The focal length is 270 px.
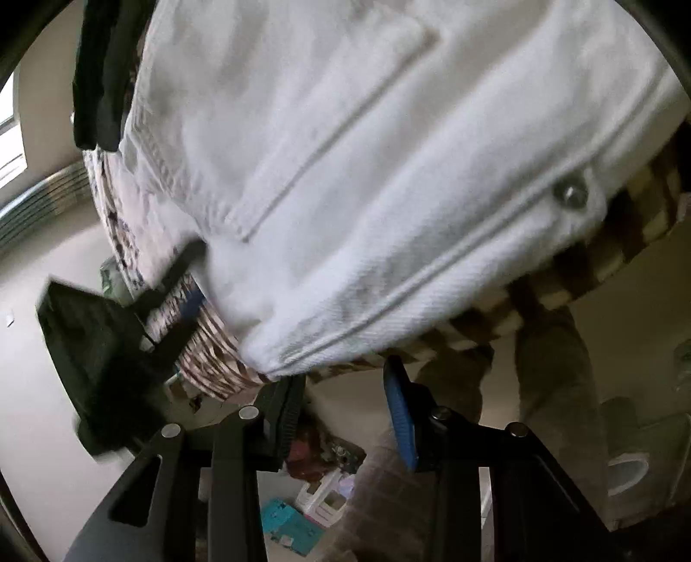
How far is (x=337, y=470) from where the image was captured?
1.50 m
